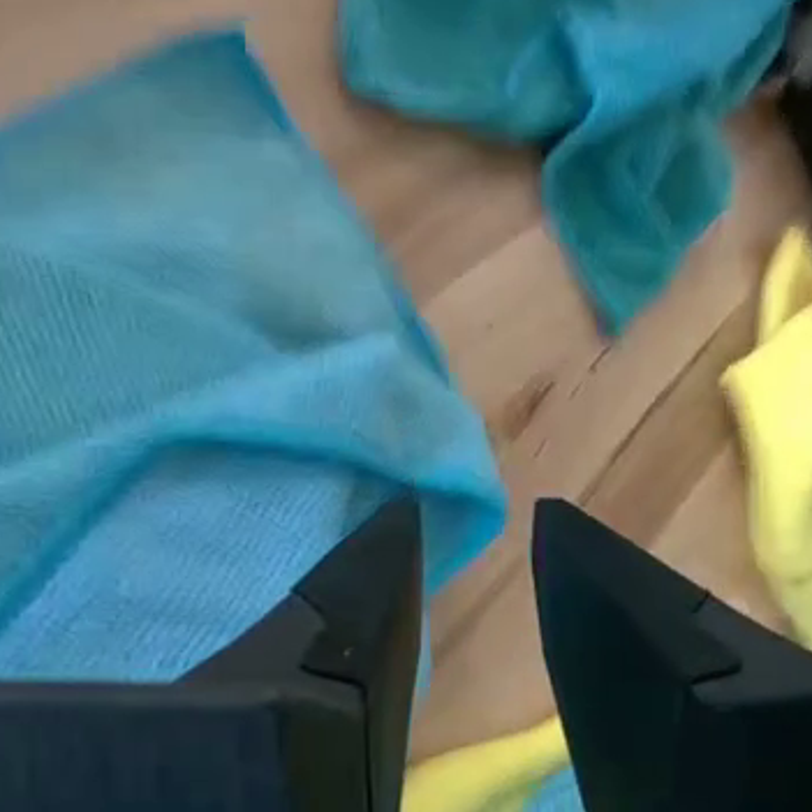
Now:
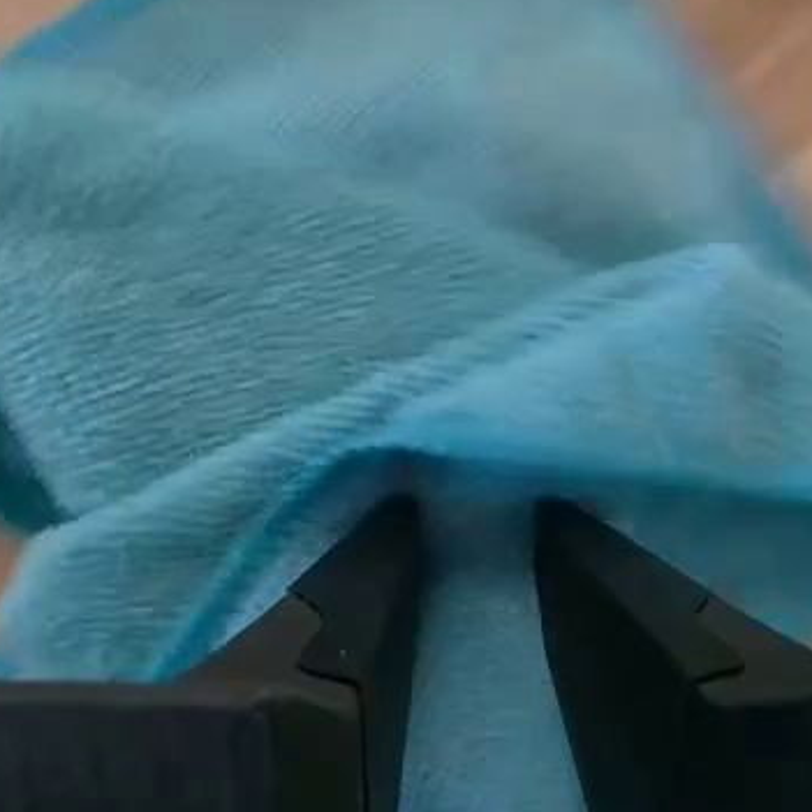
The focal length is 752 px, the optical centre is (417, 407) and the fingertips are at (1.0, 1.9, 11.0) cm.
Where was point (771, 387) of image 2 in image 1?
[410, 418]
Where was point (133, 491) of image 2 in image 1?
out of view
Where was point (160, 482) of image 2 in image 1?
[7, 466]
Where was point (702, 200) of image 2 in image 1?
[366, 317]
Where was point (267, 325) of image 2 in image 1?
[79, 369]
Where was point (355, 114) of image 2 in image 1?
[138, 243]
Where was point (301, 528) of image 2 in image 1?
[119, 498]
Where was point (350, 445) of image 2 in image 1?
[160, 438]
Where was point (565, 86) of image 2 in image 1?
[281, 246]
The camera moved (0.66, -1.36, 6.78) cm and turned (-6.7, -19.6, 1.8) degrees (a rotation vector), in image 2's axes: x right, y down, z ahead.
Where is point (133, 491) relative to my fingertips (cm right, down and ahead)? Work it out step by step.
Match in image 1: out of view, so can't triangulate
Depth ≈ 9.6 cm
Right of the camera = (x - centre x) * depth / focal length = (133 - 417) * 9.6 / 752 = -3.6 cm
Down from the camera = (y - centre y) * depth / focal length = (491 - 407) * 9.6 / 752 = 1.1 cm
Offset = (right, down, depth) - fingertips = (-3.6, 1.1, 9.6) - (1.0, 1.9, 11.0) = (-4.6, -0.8, -1.4) cm
If I closed now, would that point be between the fingertips? maybe
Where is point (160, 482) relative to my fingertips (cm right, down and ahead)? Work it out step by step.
Match in image 1: (7, 466)
Lens distortion: small
Without the rotation = (7, 466) rotated by (6.7, 19.6, -1.8) degrees = (299, 383)
Disparity in x = 299 - 160 = 139 px
Pixels from centre = 299 - 417 = -118 px
Depth = (focal length * move right - pixels from centre * move ahead) / disparity = (752 * 0.66 - (-118) * 6.78) / 139 = (496.32 - (-800.04)) / 139 = 1296.36 / 139 = 9.3 cm
Right of the camera = (x - centre x) * depth / focal length = (160 - 417) * 9.3 / 752 = -3.2 cm
Down from the camera = (y - centre y) * depth / focal length = (482 - 407) * 9.3 / 752 = 0.9 cm
Offset = (right, down, depth) - fingertips = (-3.2, 0.9, 9.3) - (1.0, 1.9, 11.0) = (-4.2, -1.0, -1.7) cm
If I closed now, would that point be between the fingertips? maybe
